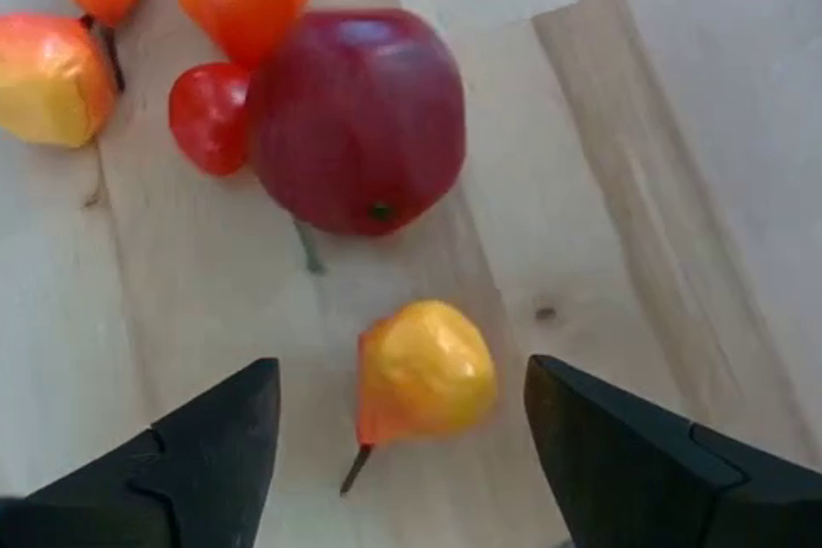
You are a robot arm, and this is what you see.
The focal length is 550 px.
Do you need to move left to be aligned with the small red fruit at 207,100?
Yes
how far is the orange-yellow pear at 428,388 off the gripper centerline, left or right?
0.2 cm to the right, approximately.
What's the remaining forward stroke to the small red fruit at 207,100?
Something like 3.4 cm.
